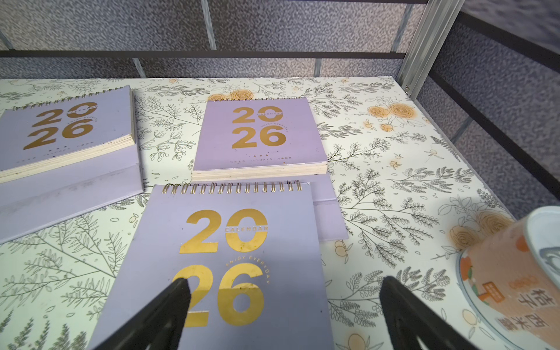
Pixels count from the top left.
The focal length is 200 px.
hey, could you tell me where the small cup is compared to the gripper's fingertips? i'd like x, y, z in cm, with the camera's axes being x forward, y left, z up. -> (3.5, -15.0, -0.7)
